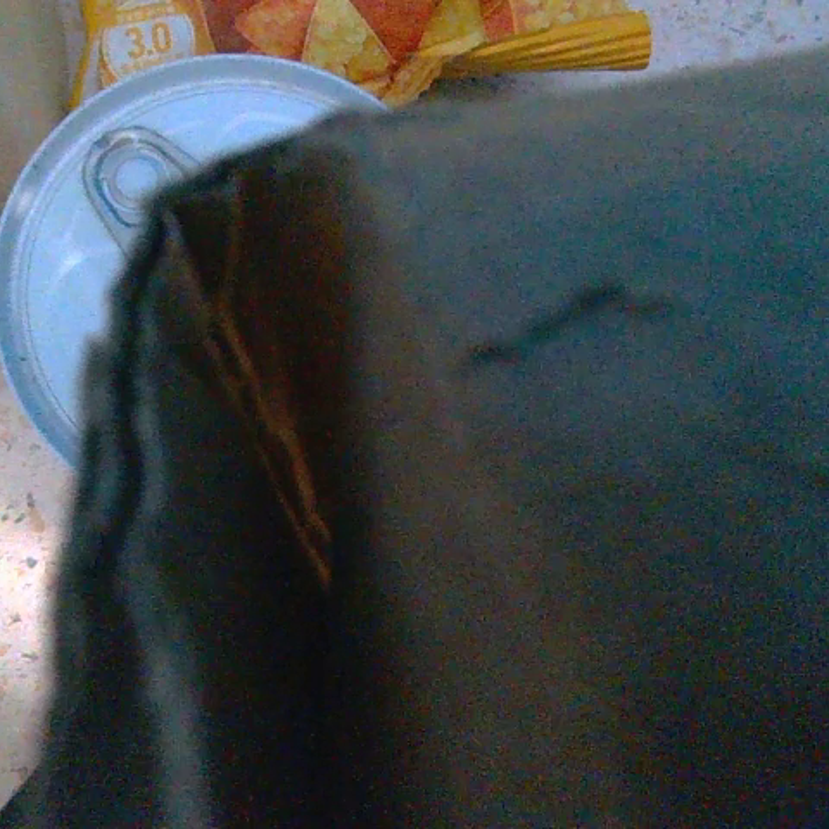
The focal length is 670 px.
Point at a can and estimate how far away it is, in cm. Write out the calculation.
Location: (178, 116)
Edges: (2, 367), (271, 59)
Apparent size = √((271 - 2)² + (367 - 59)²) = 409 px
Real size ≈ 6.3 cm
Distance from the camera = focal length · real size / apparent size = 670 · 6.3 / 409 = 10.3 cm
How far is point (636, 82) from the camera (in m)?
0.179
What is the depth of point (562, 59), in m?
0.144
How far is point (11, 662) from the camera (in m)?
0.154
